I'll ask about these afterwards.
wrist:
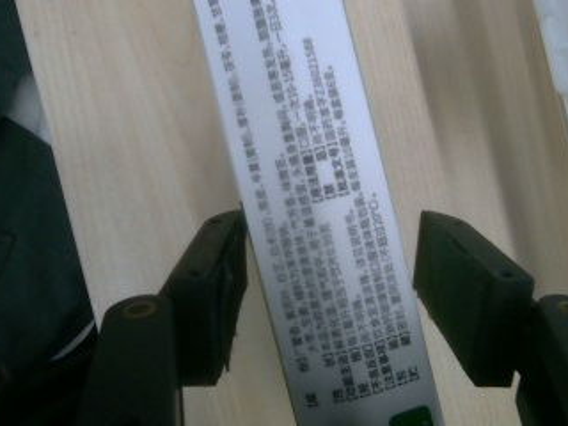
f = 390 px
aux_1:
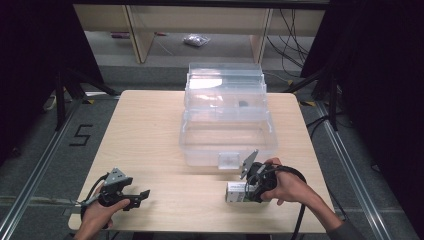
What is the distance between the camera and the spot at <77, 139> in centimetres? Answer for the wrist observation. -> 16 centimeters.
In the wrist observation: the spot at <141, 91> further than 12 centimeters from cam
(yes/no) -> Yes.
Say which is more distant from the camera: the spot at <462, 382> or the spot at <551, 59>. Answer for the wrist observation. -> The spot at <462, 382>.
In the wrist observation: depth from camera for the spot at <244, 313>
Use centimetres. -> 16 centimeters.
